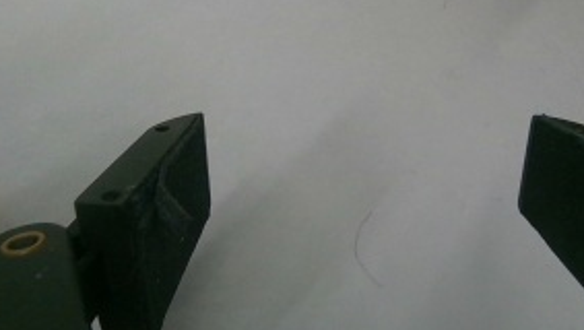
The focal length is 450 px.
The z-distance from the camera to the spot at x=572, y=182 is 8 centimeters.
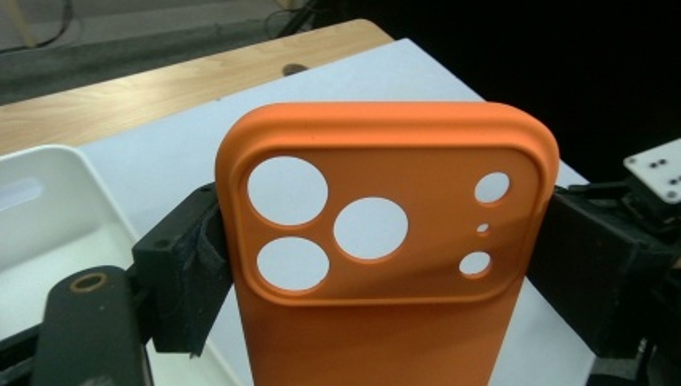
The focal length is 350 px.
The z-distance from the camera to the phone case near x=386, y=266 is 8 centimeters.
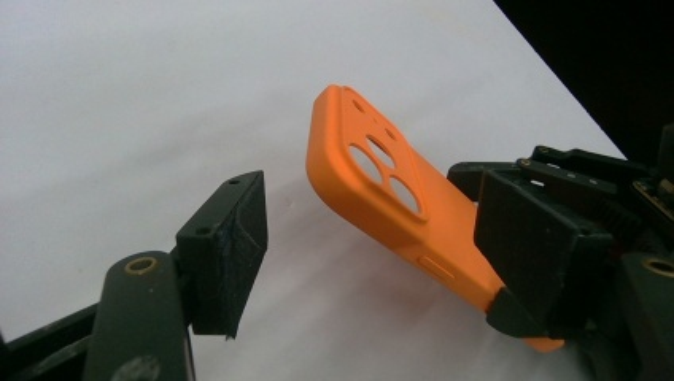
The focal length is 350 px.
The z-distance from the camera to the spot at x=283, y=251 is 19 centimeters.
